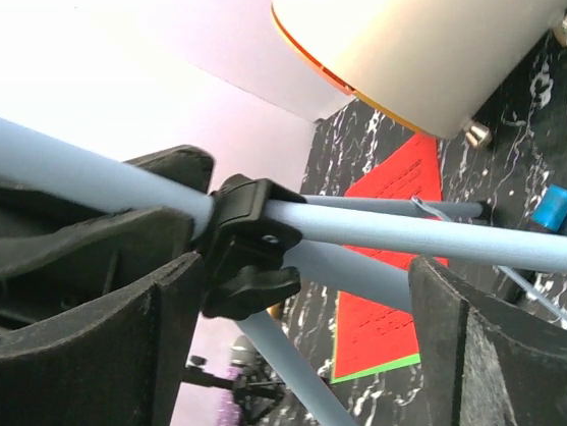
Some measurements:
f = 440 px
Input: Quick one: depth of the surface at column 146, row 423? Report lengths in centimeters. Format: JSON
Output: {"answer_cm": 10.6}
Input: Find the distance between the surface at column 161, row 34 and the surface at column 430, row 329. Report lengths in centimeters. Format: JSON
Output: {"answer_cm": 88.5}
Input: Please compute the straight-line distance between the surface at column 213, row 327 and the surface at column 146, row 423. Report lengths in centimeters. Format: JSON
Output: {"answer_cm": 75.1}
Input: Estimate the distance between the camera and the surface at column 343, row 250. Report lengths in centimeters. Format: JSON
Output: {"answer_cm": 18.7}
Input: Say how far the surface at column 343, row 250 is from the surface at column 559, row 184. Report lengths in centimeters. Format: JSON
Output: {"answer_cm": 27.3}
Input: At what distance from the camera does the surface at column 213, row 327 appear? Report lengths in centimeters. Format: JSON
Output: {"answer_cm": 83.3}
Input: How far away from the viewer does the surface at column 559, row 184 sit? Report lengths in centimeters. Format: JSON
Output: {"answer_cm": 35.5}
